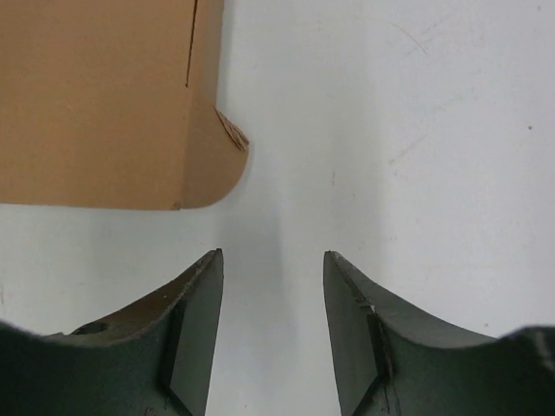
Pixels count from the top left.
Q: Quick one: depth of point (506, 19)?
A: 26.6 centimeters
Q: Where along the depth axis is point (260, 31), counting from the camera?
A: 25.6 centimeters
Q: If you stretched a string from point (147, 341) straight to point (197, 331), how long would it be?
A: 3.8 centimeters
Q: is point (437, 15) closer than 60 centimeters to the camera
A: yep
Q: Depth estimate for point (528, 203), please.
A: 24.1 centimeters
